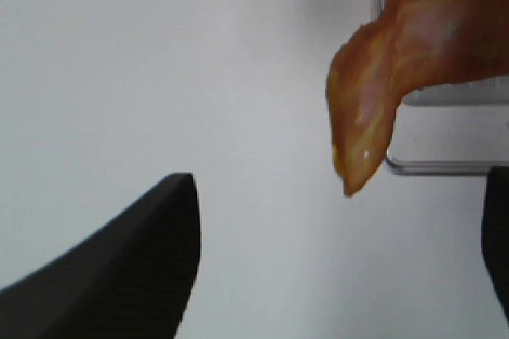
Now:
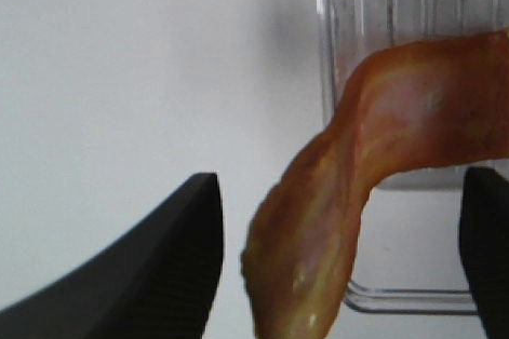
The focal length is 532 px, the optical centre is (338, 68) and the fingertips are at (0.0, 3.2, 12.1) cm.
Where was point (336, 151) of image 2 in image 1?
[383, 40]
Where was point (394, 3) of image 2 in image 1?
out of view
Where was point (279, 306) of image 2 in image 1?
[347, 128]
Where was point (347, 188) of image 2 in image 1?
[388, 74]
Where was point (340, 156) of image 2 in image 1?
[385, 46]
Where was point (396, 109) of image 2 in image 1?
[423, 33]
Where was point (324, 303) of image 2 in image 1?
[374, 146]
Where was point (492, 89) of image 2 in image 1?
[500, 17]
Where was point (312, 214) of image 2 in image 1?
[368, 74]
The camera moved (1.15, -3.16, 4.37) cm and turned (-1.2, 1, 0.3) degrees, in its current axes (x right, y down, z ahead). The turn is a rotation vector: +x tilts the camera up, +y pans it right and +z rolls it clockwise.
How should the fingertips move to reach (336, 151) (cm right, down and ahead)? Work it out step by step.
In image 1: (383, 40)
Lens distortion: small
Corrected for the turn = (383, 40) rotated by (1.2, -1, -0.3) degrees = (374, 29)
Parallax in y = 29 - 151 = -122 px
Pixels from centre = 29 - 68 = -39 px
Depth = (focal length * move down - pixels from centre * move ahead) / parallax = (532 * (-3.16) - (-39) * 4.37) / (-122) = (-1681.12 - (-170.43)) / (-122) = -1510.69 / (-122) = 12.4 cm
Right of the camera = (x - centre x) * depth / focal length = (336 - 338) * 12.4 / 532 = 0.0 cm
Down from the camera = (y - centre y) * depth / focal length = (151 - 68) * 12.4 / 532 = 1.9 cm
Offset = (right, down, depth) - fingertips = (0.0, 1.9, 12.4) - (0.0, 3.2, 12.1) = (0.0, -1.3, 0.3) cm
Would closing now pinch that exact spot? maybe
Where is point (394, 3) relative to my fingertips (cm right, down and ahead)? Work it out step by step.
In image 1: out of view, so can't triangulate
Estimated depth ~ 16.8 cm
Right of the camera = (x - centre x) * depth / focal length = (394 - 338) * 16.8 / 532 = 1.8 cm
Down from the camera = (y - centre y) * depth / focal length = (3 - 68) * 16.8 / 532 = -2.1 cm
Offset = (right, down, depth) - fingertips = (1.8, -2.1, 16.8) - (0.0, 3.2, 12.1) = (1.8, -5.3, 4.7) cm
Would closing now pinch that exact spot? no
